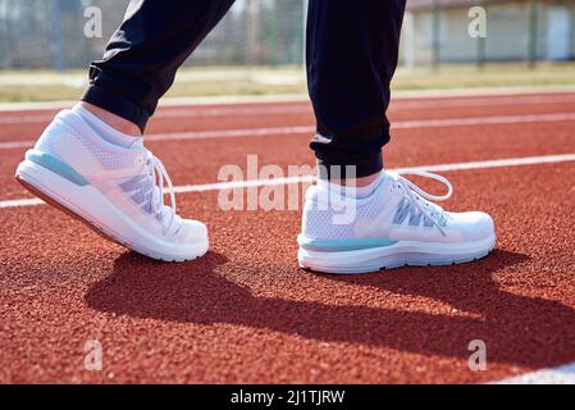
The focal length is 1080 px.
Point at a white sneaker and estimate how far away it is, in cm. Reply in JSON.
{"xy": [389, 228], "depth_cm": 155.7}
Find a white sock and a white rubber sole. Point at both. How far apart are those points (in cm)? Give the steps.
White sock: pixel (106, 130), depth: about 148.6 cm
White rubber sole: pixel (103, 214), depth: about 150.9 cm
Difference across the image: about 11.7 cm
Depth difference = 150.9 - 148.6 = 2.3 cm
Total distance = sqrt(difference across the image^2 + depth difference^2) = sqrt(11.7^2 + 2.3^2) = 11.9 cm
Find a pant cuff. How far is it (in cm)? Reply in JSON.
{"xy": [115, 105], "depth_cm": 147.3}
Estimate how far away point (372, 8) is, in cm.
144.1
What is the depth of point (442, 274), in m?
1.53
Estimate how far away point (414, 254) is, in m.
1.57
